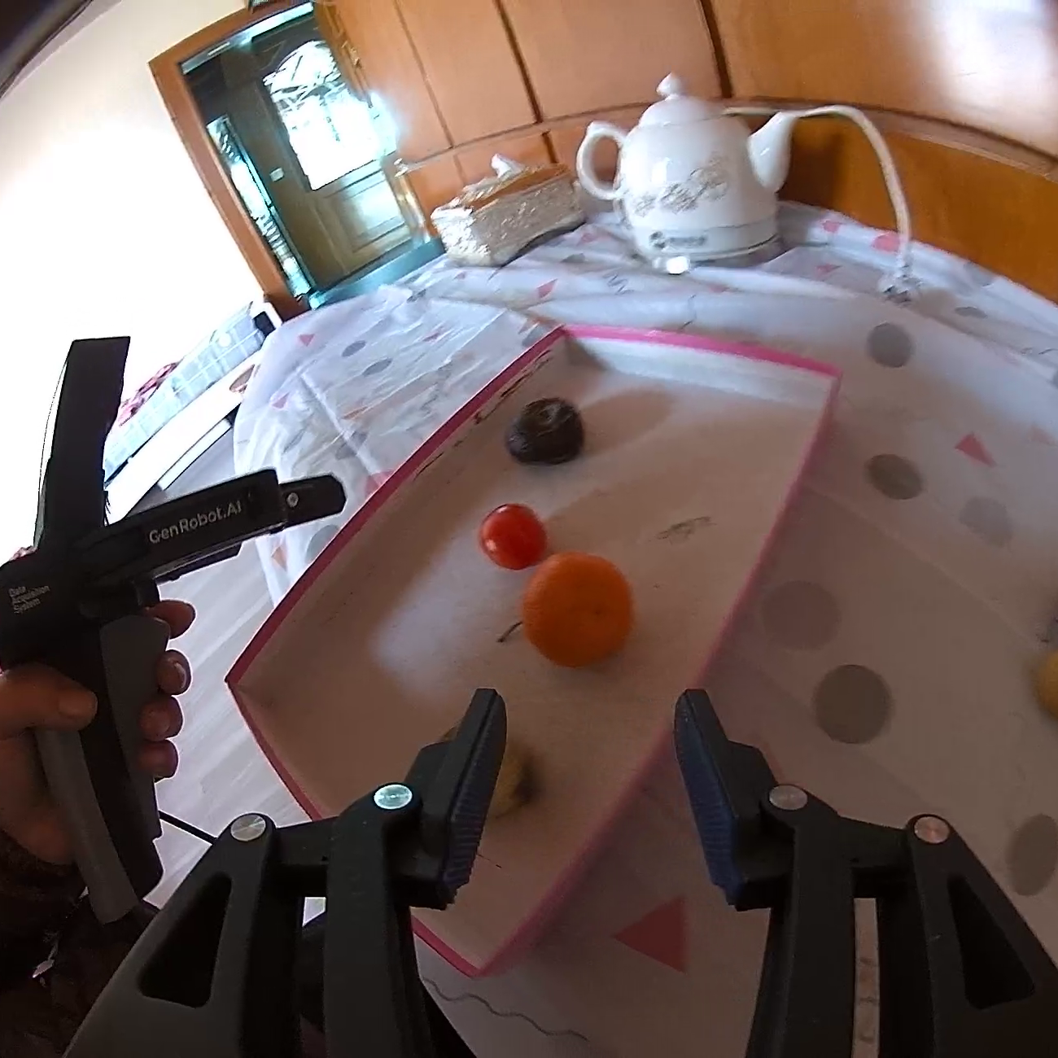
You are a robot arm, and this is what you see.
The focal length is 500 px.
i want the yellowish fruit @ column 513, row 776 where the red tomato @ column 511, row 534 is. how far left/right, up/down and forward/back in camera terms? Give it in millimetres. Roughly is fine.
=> left 7, up 84, forward 51
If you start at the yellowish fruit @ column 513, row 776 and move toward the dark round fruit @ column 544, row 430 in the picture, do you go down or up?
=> up
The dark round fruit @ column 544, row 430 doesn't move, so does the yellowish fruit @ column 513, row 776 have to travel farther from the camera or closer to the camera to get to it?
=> farther
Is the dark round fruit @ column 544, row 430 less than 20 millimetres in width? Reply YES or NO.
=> NO
